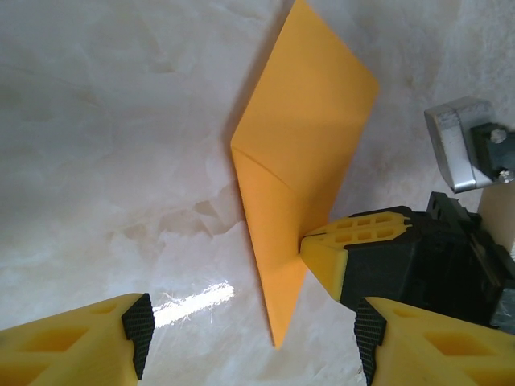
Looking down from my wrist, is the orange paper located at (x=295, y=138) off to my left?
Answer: Nope
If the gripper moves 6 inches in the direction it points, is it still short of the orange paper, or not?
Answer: Nope
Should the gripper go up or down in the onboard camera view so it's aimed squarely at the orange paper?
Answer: Up
